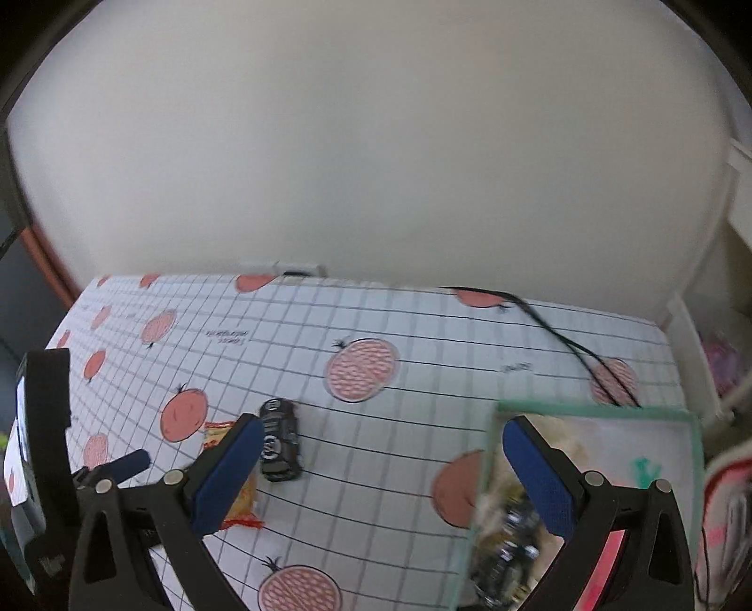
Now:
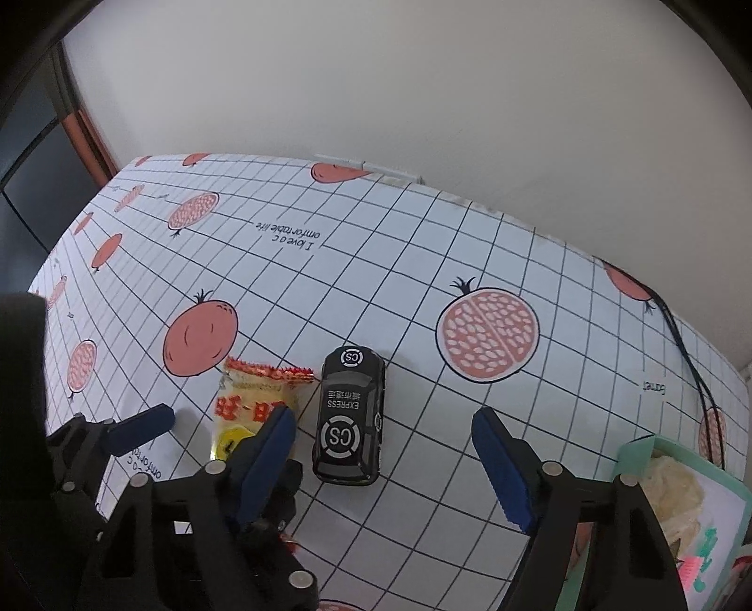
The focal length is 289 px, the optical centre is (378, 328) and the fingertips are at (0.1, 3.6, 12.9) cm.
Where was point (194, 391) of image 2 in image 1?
[187, 448]
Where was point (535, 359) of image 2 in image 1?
[396, 377]
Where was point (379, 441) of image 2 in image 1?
[297, 449]
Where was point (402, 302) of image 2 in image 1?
[303, 365]
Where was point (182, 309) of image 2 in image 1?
[168, 399]
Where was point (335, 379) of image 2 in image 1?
[265, 418]
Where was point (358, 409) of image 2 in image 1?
[277, 430]
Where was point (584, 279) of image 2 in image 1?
[434, 309]
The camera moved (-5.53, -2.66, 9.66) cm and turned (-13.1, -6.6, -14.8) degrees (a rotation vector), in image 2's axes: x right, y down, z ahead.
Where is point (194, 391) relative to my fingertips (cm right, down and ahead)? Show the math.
Match in image 1: (187, 448)
Lens distortion: too large to triangulate
Depth ≈ 16.1 cm
Right of the camera ≈ -12.3 cm
Down from the camera ≈ 4.2 cm
From the fingertips = (right, down, depth) - fingertips = (-12.3, 4.2, 16.1) - (0.1, 3.6, 12.9) = (-12.4, 0.6, 3.2) cm
Between the fingers? no
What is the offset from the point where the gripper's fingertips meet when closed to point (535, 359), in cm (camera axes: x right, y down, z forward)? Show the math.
Match in image 1: (396, 377)
Lens distortion: too large to triangulate
Depth ≈ 15.6 cm
Right of the camera ≈ 9.5 cm
Down from the camera ≈ 1.8 cm
From the fingertips = (right, down, depth) - fingertips = (9.5, 1.8, 15.6) - (0.1, 3.6, 12.9) = (9.4, -1.8, 2.7) cm
Between the fingers? no
